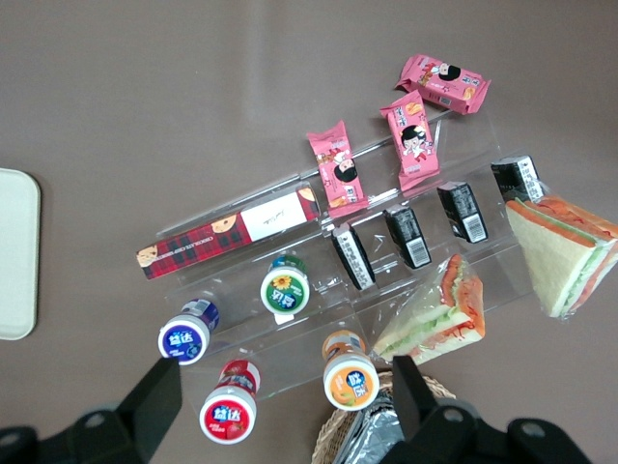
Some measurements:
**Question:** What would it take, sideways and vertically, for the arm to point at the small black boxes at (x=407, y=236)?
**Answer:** 11.8 centimeters right, 1.2 centimeters up

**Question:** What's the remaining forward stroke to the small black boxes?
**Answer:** About 28.7 centimeters

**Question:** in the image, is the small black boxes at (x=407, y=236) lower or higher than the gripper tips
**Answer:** Higher

